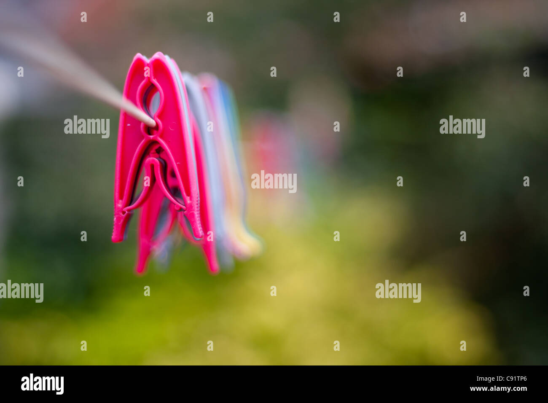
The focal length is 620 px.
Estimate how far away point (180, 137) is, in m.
0.23
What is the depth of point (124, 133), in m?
0.24
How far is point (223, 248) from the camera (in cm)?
30.2
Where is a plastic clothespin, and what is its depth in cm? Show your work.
Location: (156, 154)
Endpoints: (143, 271), (158, 52)
Size in pixels = sqrt((158 - 143)^2 + (271 - 52)^2) = 220 px
Real size: about 8.3 cm
Depth = focal length * real size / size in pixels = 620 * 8.3 / 220 = 23.4 cm
